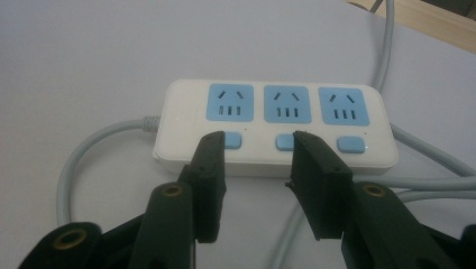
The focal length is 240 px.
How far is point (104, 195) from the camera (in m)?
0.179
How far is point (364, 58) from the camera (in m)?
0.246
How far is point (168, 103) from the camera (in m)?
0.183
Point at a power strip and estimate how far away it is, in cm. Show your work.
Position in the image: (259, 111)
Edges: (159, 125), (390, 133)
Span in pixels = sqrt((390 - 159)**2 + (133 - 125)**2) = 231 px
Actual span ~ 16.3 cm
Distance from the camera = focal length * actual span / span in pixels = 240 * 16.3 / 231 = 16.9 cm
